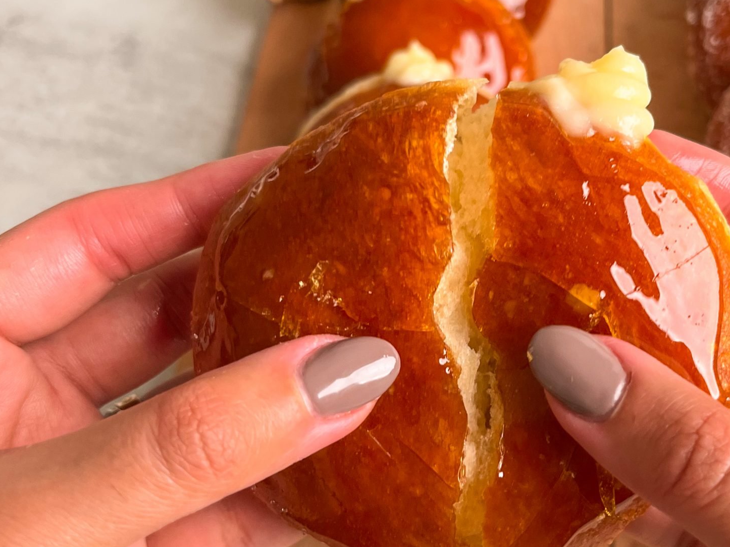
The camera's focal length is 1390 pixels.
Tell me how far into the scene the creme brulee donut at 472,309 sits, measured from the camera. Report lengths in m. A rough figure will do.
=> Approximately 0.26 m
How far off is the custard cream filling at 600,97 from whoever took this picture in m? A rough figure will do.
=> Approximately 0.26 m
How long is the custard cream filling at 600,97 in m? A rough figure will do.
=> Approximately 0.03 m
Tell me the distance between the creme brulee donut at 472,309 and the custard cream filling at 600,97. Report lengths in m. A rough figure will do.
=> Approximately 0.05 m
